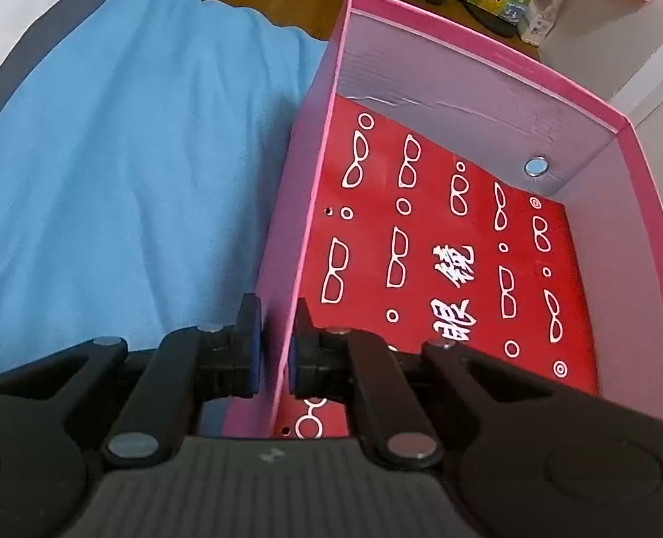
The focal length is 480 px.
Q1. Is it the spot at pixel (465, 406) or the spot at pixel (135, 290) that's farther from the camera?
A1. The spot at pixel (135, 290)

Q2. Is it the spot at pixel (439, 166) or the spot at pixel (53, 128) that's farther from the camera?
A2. The spot at pixel (439, 166)

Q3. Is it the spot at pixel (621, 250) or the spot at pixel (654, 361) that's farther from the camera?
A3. The spot at pixel (621, 250)

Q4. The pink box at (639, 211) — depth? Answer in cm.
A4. 24.2 cm

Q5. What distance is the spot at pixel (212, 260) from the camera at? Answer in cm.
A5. 23.4 cm

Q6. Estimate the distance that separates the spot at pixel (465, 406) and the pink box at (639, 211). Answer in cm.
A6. 24.0 cm

